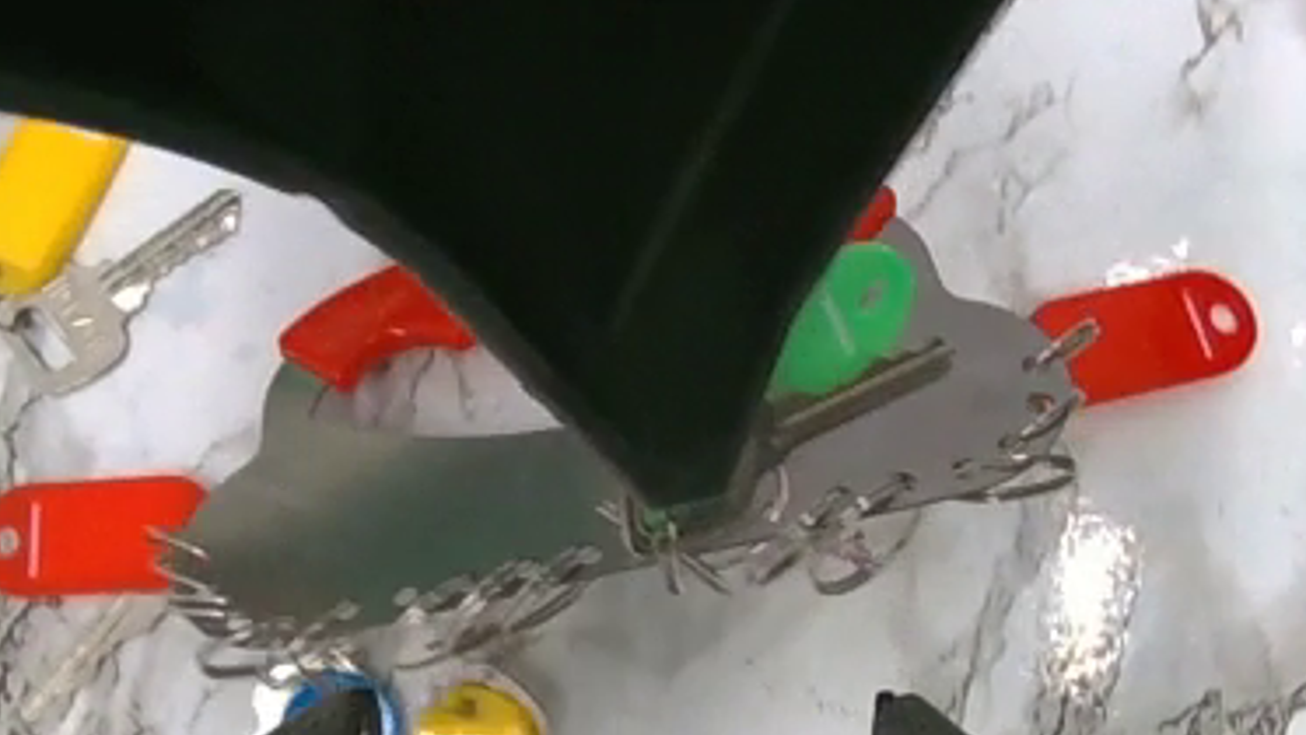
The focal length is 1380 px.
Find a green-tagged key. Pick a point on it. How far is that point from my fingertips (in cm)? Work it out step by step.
Where the fingertips would meet: at (622, 728), depth ≈ 14.9 cm
Green-tagged key: at (849, 327), depth ≈ 17.5 cm
Ahead = object depth − fingertip depth = 17.5 − 14.9 = 2.6 cm
Right of the fingertips ≈ 2.8 cm
Down from the fingertips ≈ -4.8 cm
Distance = √(ahead² + right² + down²) = √(2.6² + 2.8² + (-4.8)²) = 6.1 cm
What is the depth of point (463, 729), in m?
0.245
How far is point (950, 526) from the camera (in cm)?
26.1
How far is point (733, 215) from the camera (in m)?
0.135
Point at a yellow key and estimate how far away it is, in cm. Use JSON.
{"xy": [29, 215], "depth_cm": 26.6}
